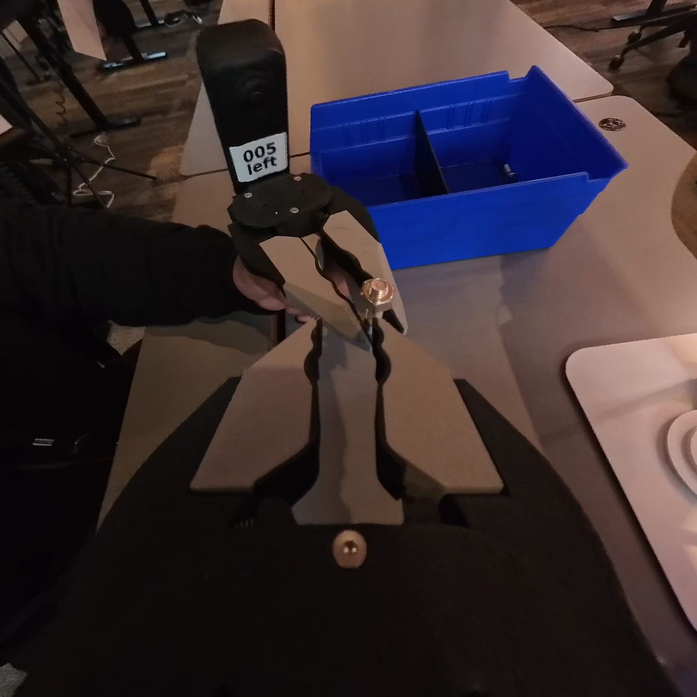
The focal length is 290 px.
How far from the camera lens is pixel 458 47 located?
2.048 feet

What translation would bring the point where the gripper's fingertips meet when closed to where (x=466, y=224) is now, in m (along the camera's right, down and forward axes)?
(0.122, -0.113, 0.148)

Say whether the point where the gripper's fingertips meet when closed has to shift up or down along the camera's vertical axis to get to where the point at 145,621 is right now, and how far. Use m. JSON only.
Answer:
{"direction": "down", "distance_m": 0.054}

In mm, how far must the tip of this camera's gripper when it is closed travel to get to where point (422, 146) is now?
346

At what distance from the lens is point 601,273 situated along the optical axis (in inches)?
12.93

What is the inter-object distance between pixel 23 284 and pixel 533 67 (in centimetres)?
62.3

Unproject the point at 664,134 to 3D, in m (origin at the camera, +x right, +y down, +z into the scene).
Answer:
(0.457, -0.309, 0.423)

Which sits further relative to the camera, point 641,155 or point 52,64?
point 52,64

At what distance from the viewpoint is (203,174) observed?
1.676 feet

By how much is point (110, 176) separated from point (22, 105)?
0.62 m

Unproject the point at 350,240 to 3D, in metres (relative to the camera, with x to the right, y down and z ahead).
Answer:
(0.002, -0.070, 0.191)

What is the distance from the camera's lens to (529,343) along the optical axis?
0.30m

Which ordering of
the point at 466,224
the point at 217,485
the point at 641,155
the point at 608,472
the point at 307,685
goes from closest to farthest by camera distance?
the point at 307,685 < the point at 217,485 < the point at 608,472 < the point at 466,224 < the point at 641,155

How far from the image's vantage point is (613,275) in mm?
325

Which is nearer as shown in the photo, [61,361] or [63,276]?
[63,276]

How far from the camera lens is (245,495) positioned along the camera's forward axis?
0.204 ft

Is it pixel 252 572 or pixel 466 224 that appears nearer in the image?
pixel 252 572

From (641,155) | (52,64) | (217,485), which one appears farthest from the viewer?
(52,64)

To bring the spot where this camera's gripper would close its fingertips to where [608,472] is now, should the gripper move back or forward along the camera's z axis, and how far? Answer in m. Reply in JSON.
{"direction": "forward", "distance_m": 0.088}

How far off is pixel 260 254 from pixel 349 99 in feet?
1.03

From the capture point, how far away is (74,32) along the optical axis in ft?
8.46

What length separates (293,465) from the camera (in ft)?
0.22

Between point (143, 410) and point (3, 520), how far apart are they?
0.448ft

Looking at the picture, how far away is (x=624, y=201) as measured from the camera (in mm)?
373

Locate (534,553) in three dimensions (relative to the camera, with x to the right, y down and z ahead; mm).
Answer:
(34, 37, 53)

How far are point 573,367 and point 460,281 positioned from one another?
14.4 cm

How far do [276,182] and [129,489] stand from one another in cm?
22.1
